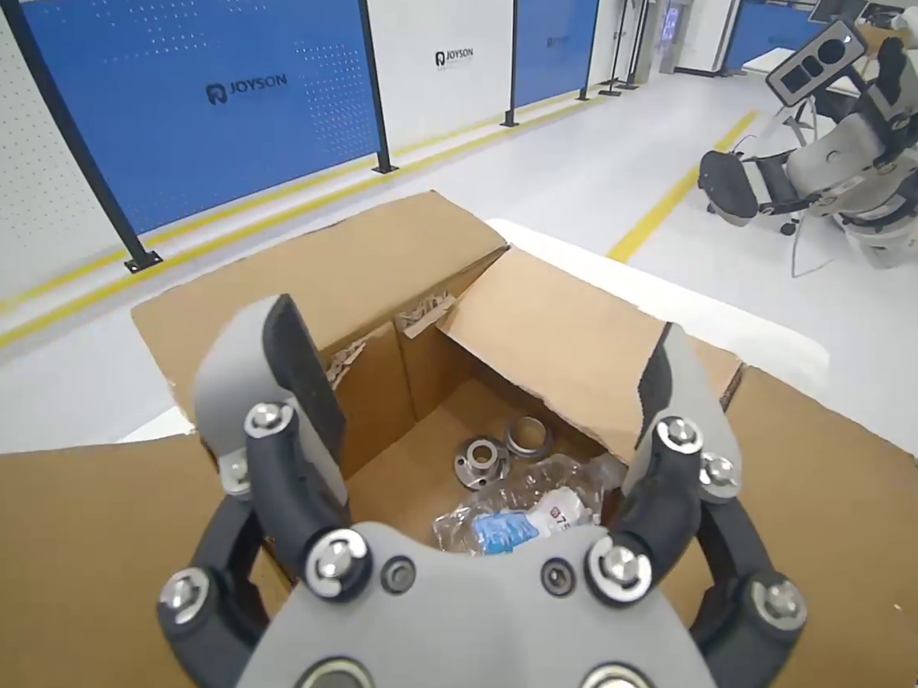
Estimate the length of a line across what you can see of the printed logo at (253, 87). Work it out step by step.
Physical size ≈ 38.6 cm
Edge pixels: (206, 95), (286, 83)
Size in the image = sqrt((286 - 206)^2 + (95 - 83)^2) = 81 px
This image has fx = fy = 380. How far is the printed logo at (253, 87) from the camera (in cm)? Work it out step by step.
Distance from the camera = focal length * physical size / size in the image = 380 * 38.6 / 81 = 181.1 cm
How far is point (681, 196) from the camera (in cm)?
244.7
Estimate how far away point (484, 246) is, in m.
0.39
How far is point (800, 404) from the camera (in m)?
0.26
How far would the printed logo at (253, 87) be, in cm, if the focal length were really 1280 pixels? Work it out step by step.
Distance from the camera = focal length * physical size / size in the image = 1280 * 38.6 / 81 = 610.0 cm
